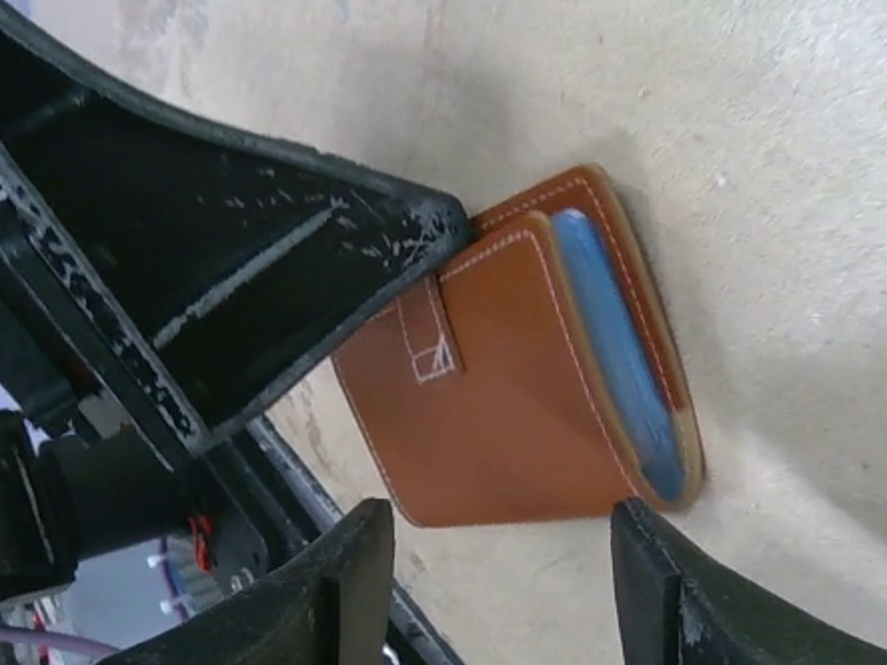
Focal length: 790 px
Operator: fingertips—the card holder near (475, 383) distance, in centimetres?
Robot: 5.0 cm
